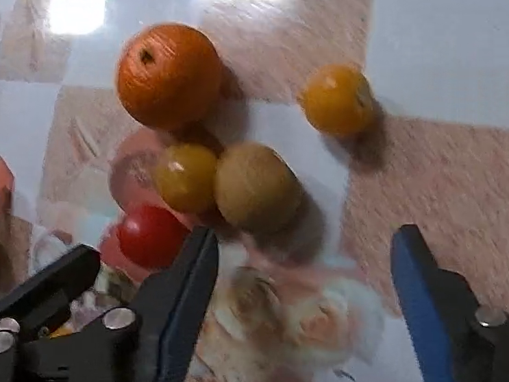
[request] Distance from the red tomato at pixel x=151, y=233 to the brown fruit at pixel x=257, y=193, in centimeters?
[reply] ~4.0 cm
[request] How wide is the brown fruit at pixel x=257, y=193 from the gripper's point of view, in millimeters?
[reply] ~27 mm
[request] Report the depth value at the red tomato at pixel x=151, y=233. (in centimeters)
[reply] ~12.5 cm
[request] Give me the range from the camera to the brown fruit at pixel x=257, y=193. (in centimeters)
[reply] ~11.5 cm
